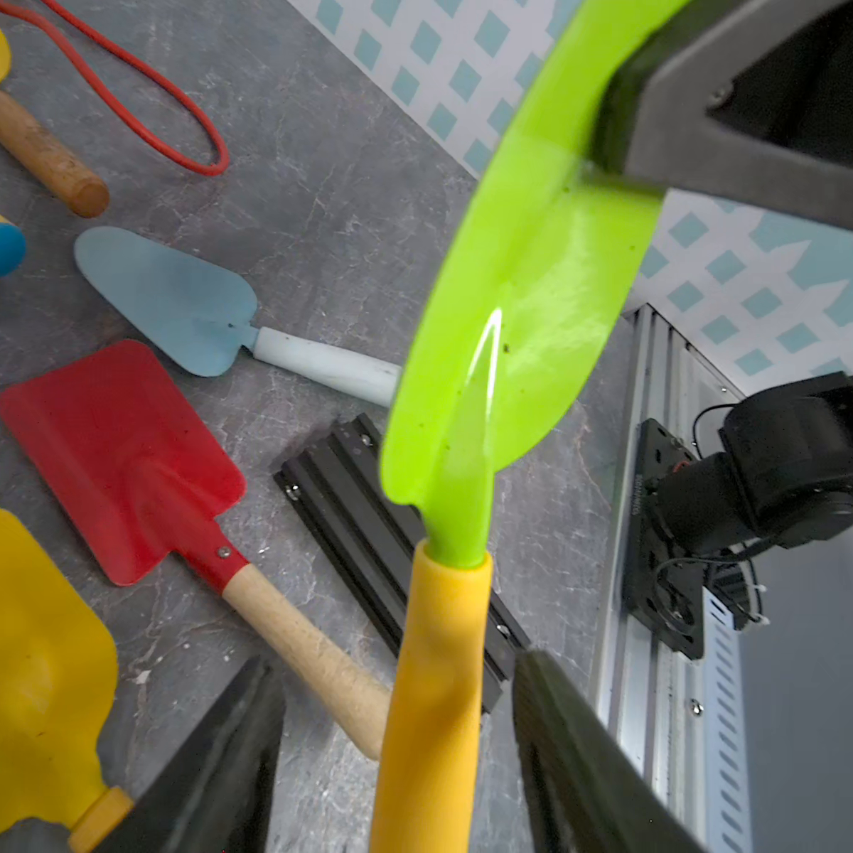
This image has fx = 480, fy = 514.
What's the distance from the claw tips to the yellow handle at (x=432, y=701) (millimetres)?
9 millimetres
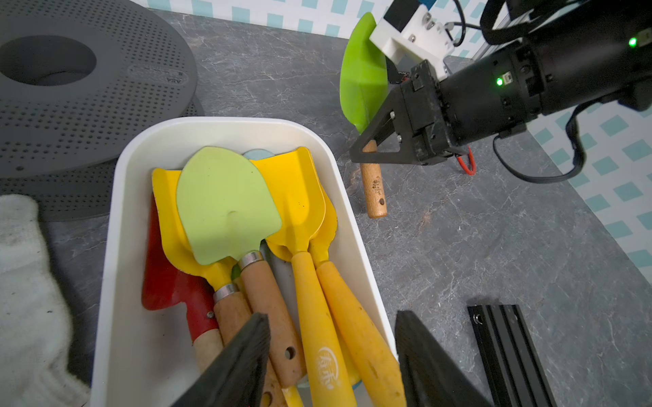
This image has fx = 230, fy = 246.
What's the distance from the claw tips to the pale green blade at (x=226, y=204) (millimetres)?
138 millimetres
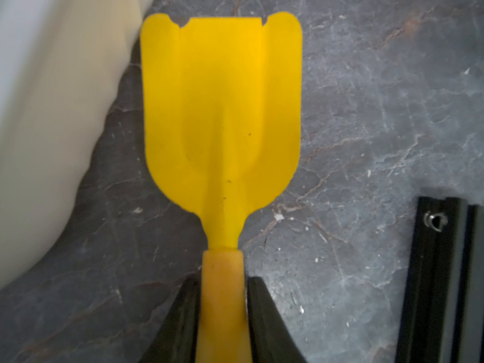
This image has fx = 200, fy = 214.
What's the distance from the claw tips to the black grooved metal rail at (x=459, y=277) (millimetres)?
128 millimetres
